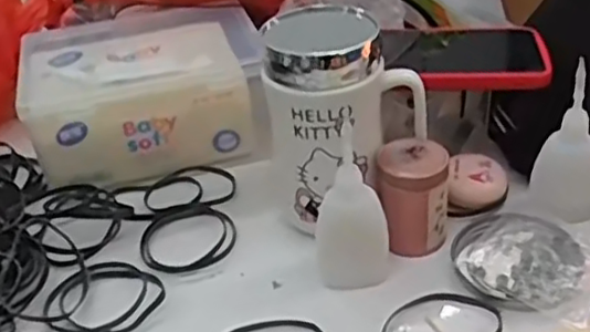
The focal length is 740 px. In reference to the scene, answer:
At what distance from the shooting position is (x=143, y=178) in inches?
22.35

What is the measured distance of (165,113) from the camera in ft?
1.787

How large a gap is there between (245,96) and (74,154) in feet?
0.420

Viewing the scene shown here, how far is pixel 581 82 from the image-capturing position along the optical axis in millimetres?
439

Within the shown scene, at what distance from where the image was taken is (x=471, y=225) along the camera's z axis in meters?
0.498

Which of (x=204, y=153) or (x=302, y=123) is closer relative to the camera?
(x=302, y=123)

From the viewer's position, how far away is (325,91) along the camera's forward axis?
0.441 metres

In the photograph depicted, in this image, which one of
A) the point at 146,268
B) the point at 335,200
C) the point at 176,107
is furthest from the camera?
the point at 176,107

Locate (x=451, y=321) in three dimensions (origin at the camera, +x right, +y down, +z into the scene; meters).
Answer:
(0.091, 0.090, 0.430)

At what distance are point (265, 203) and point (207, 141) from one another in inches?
2.76

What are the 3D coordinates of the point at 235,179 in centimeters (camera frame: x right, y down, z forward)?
(-4.4, 1.0, 56.7)

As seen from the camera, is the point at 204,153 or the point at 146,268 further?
the point at 204,153

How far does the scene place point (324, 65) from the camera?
1.428 ft

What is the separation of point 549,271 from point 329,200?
14.2 cm

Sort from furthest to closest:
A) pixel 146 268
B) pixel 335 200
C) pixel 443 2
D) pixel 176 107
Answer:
1. pixel 443 2
2. pixel 176 107
3. pixel 146 268
4. pixel 335 200

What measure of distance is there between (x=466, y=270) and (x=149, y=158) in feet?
0.814

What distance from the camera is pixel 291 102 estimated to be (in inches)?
17.51

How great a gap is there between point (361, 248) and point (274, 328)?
2.71 inches

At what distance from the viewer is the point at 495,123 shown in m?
0.576

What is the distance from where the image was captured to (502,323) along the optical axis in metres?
0.424

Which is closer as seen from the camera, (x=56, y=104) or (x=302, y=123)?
(x=302, y=123)

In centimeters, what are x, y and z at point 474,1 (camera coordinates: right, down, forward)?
(15.1, -13.8, 61.3)

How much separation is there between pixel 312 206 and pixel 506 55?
0.977 ft
